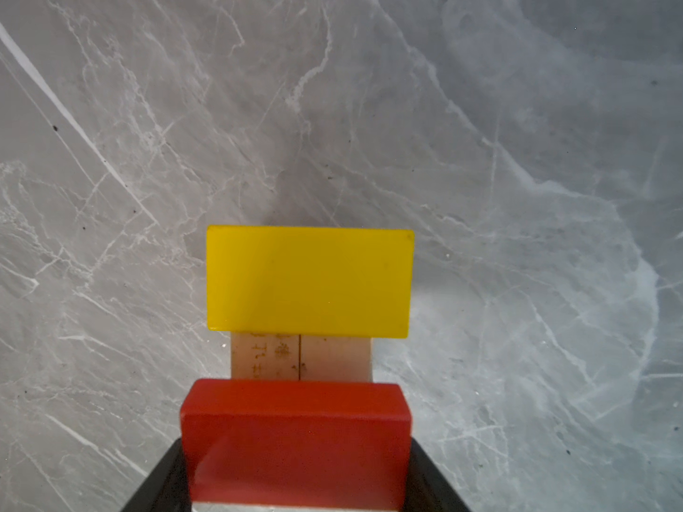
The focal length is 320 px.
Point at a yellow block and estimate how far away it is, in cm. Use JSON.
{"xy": [313, 280], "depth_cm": 9.2}
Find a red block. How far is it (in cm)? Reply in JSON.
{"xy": [282, 443], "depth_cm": 8.3}
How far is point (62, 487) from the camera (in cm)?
17.3
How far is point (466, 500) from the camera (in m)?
0.16
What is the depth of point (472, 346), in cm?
15.2
